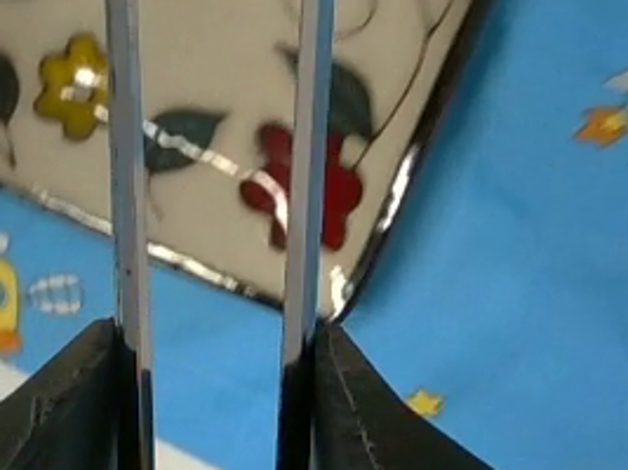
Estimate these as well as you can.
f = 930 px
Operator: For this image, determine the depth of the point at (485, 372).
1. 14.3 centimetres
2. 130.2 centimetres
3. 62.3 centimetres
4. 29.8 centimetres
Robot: 4
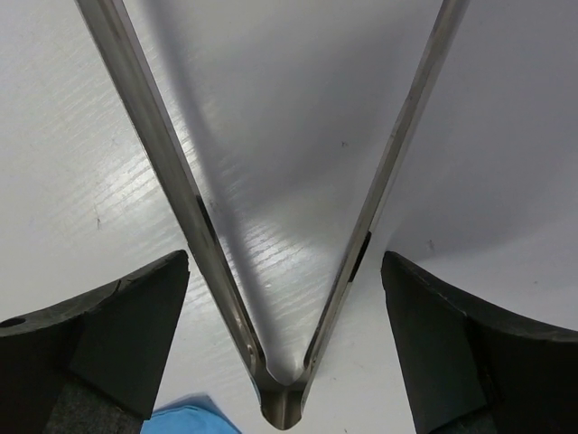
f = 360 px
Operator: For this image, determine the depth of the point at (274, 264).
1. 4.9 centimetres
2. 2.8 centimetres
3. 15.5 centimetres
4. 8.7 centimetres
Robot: 3
